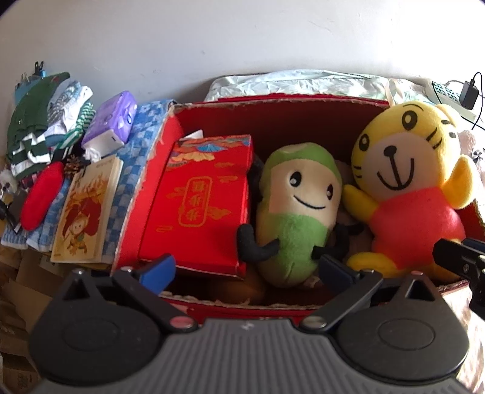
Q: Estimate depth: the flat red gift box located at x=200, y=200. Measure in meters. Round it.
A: ~0.18 m
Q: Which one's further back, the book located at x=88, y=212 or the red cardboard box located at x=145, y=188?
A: the book
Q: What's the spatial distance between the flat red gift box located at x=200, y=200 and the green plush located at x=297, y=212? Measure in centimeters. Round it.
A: ~8 cm
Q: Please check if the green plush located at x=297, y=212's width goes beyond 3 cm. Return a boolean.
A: true
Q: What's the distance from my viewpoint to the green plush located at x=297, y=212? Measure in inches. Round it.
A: ~7 in
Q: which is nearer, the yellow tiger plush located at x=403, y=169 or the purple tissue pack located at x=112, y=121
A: the yellow tiger plush
